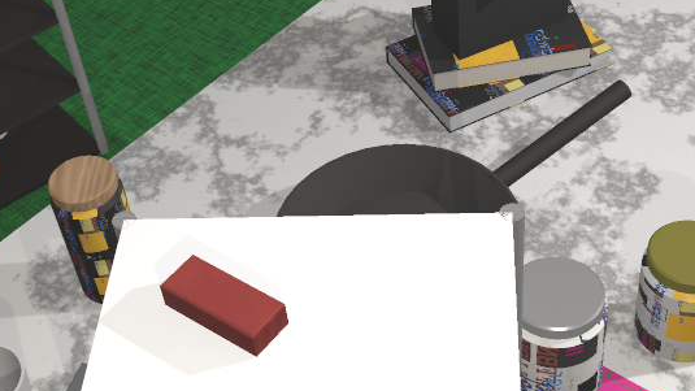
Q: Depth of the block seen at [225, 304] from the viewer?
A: 77 cm.
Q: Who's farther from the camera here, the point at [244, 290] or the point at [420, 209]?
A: The point at [420, 209].
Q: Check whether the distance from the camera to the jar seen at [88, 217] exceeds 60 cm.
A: Yes.
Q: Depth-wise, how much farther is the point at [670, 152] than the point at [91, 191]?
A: 18 cm.
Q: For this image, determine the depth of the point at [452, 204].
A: 124 cm.
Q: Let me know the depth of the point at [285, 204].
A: 121 cm.
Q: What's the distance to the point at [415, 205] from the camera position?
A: 125 cm.
